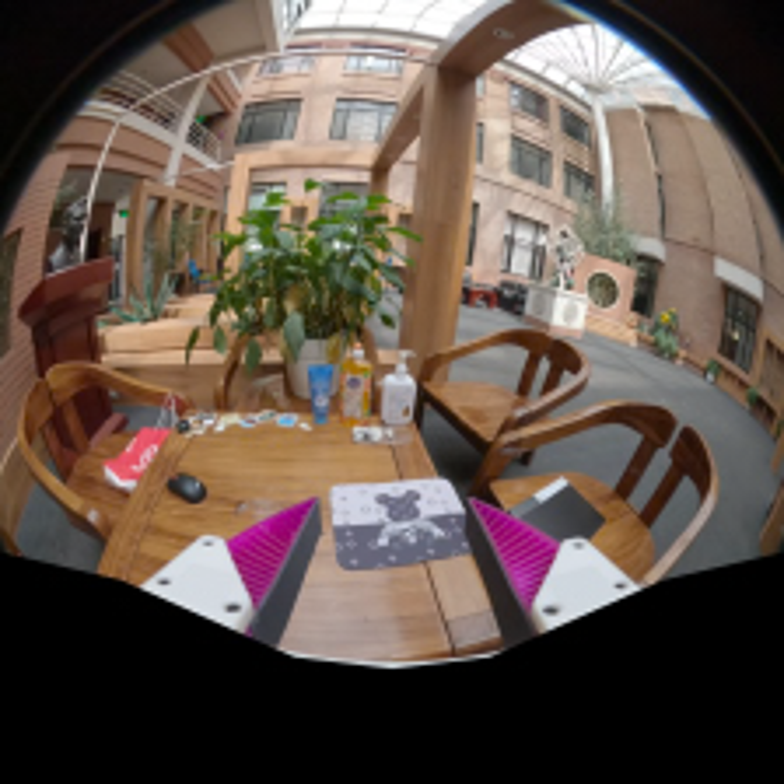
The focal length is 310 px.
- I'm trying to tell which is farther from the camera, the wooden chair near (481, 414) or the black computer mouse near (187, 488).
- The wooden chair
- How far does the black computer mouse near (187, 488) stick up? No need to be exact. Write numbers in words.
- Twenty-six millimetres
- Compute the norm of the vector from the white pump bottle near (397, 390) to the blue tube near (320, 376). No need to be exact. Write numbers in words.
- Two hundred millimetres
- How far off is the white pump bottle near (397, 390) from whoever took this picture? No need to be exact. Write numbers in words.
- Seven hundred ninety-one millimetres
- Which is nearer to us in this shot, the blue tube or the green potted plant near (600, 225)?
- The blue tube
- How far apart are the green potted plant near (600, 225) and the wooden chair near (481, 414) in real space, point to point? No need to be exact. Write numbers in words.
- Eight thousand one hundred eighty-nine millimetres
